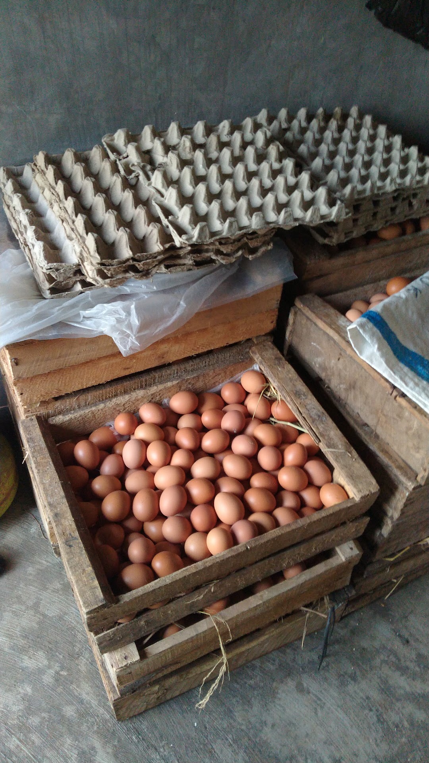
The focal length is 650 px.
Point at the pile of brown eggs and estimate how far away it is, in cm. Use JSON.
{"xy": [195, 480], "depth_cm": 111.5}
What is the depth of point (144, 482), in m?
1.125
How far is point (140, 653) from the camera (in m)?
0.974
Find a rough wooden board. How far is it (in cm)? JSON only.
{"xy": [227, 585], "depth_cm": 101.0}
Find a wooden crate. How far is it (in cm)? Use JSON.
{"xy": [217, 565], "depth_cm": 96.6}
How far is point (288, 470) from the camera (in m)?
1.128
